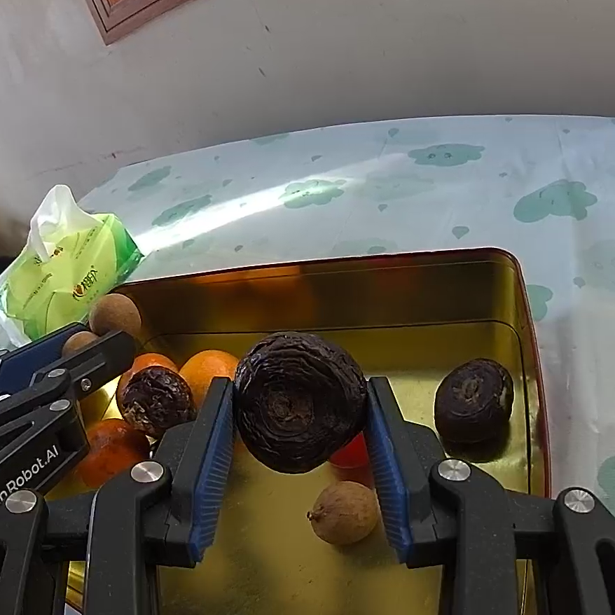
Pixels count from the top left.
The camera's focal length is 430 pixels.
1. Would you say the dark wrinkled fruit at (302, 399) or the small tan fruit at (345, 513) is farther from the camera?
the small tan fruit
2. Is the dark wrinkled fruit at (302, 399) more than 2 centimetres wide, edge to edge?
yes
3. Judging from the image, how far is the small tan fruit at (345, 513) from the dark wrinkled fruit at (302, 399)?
6.2 centimetres
